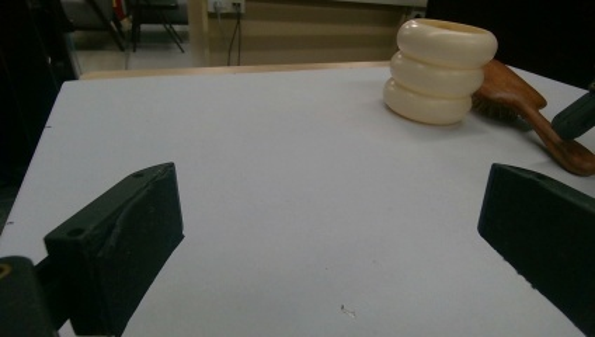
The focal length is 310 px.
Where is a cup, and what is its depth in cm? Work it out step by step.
Position in the image: (438, 69)
Opposite edges: (390, 60), (482, 83)
Size in pixels = √((482 − 390)² + (83 − 60)²) = 95 px
True size ≈ 10.1 cm
Depth = focal length × true size / size in pixels = 310 × 10.1 / 95 = 33.0 cm
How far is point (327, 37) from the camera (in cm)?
170.6
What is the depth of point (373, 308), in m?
0.154
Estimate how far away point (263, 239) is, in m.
0.185
